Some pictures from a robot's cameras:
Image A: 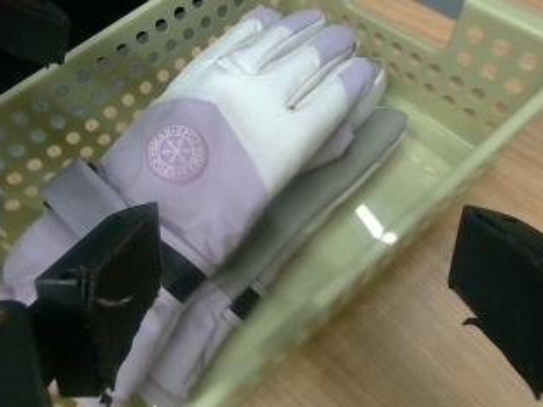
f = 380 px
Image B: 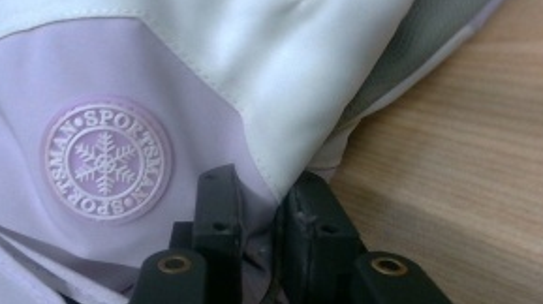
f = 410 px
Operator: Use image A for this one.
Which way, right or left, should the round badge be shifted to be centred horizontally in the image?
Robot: Right
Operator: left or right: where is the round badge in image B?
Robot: Left
